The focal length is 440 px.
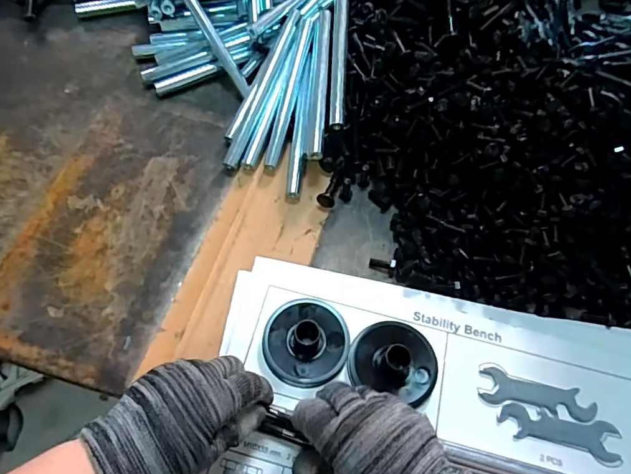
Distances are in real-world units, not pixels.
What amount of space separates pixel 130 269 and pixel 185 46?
0.285m

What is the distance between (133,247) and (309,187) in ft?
0.604

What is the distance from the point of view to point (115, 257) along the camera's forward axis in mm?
417

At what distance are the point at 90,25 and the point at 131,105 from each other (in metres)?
0.164

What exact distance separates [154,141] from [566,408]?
46.8 centimetres

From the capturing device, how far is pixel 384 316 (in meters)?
0.385

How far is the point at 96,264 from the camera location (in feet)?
1.357

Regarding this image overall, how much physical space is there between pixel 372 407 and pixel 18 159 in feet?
1.456

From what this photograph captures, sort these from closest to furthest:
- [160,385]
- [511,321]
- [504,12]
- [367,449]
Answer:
[367,449], [160,385], [511,321], [504,12]

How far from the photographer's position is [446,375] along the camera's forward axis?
1.200 ft

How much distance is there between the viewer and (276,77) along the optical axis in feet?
1.614

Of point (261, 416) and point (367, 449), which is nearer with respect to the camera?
point (367, 449)

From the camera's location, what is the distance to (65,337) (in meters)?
0.380

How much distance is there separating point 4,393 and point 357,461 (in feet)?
2.957

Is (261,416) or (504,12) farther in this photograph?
(504,12)

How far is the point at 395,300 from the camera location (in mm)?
398

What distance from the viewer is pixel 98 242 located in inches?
16.73

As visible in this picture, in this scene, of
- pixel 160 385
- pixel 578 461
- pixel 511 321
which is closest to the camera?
pixel 160 385

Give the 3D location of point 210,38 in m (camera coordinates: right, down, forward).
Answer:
(-0.121, -0.227, 0.517)

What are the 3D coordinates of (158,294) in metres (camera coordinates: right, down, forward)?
(-0.143, 0.052, 0.400)

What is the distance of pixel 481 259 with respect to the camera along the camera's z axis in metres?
0.403

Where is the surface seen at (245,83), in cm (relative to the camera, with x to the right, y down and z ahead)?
(-8.1, -17.5, 51.2)

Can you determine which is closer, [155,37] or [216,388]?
[216,388]
